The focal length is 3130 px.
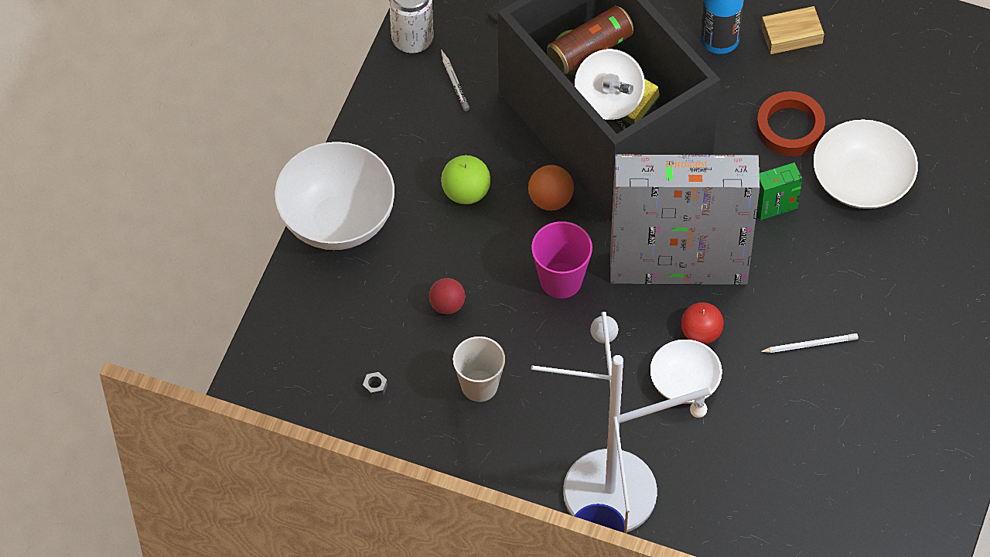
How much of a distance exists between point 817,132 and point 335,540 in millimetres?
1087

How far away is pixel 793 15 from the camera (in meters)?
5.041

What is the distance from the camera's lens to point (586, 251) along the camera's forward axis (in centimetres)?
477.0

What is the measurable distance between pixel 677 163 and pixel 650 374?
33.2 cm

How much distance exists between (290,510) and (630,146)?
80.3 centimetres

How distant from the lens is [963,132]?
496.1cm

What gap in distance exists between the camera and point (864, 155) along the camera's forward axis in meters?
4.935

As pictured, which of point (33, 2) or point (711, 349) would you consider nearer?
point (711, 349)

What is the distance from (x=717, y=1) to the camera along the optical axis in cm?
493.3

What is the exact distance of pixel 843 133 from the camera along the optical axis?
492.8 cm

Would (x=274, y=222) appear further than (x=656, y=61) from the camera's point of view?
Yes

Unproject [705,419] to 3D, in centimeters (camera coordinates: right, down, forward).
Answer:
(31.6, 21.2, 470.3)

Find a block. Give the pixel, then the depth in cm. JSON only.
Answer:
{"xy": [792, 29], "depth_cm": 502.8}

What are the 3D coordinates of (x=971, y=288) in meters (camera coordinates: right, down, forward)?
(0.732, 0.016, 4.816)

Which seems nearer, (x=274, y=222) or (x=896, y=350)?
(x=896, y=350)

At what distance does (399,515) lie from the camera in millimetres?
4249

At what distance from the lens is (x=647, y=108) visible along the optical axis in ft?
15.877

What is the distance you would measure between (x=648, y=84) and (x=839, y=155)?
337 millimetres
